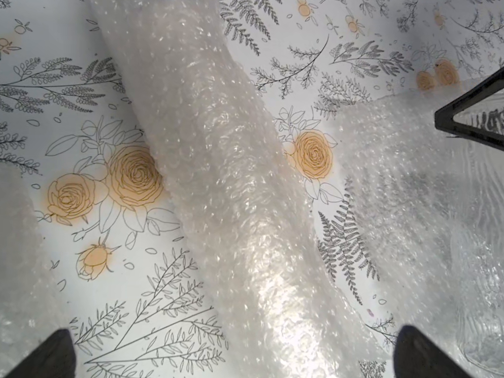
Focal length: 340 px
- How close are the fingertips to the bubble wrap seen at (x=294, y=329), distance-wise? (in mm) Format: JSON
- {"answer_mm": 103}
